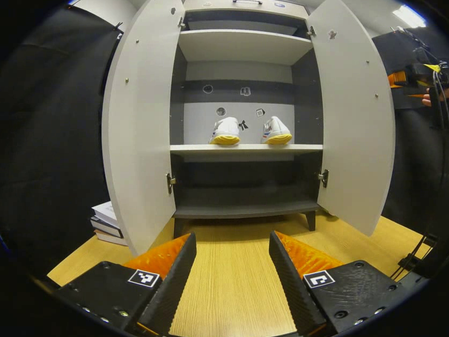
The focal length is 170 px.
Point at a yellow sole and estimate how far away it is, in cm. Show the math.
Position in the image: (222, 139)
Opposite edges: (213, 139), (239, 141)
Size in pixels = √((239 − 213)² + (141 − 139)²) = 26 px
Real size ≈ 6.7 cm
Depth = focal length × real size / size in pixels = 170 × 6.7 / 26 = 43.8 cm
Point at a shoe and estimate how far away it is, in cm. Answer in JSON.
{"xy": [277, 135], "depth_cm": 43.3}
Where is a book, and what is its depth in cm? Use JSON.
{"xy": [101, 225], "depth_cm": 40.4}
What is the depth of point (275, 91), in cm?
70.5
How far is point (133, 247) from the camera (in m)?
0.218
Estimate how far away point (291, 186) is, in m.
0.716
